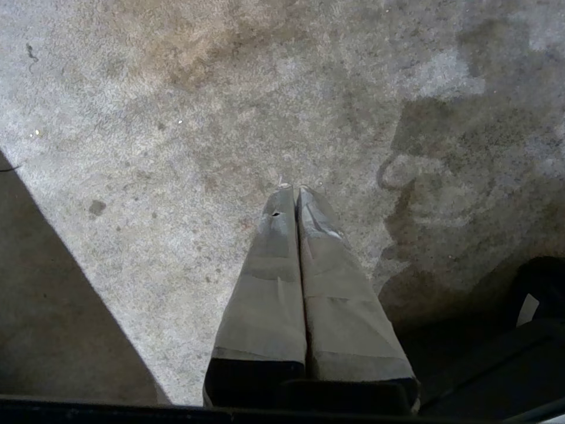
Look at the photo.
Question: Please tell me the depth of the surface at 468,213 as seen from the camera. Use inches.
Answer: The surface at 468,213 sits about 18.4 in away.

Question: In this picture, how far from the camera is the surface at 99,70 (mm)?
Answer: Looks like 410 mm.

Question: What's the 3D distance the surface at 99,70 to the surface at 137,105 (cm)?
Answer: Looks like 5.4 cm.

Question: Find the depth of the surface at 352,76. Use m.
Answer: Close to 0.416 m.

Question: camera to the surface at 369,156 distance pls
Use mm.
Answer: 444 mm from the camera.

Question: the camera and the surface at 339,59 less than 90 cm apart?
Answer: yes

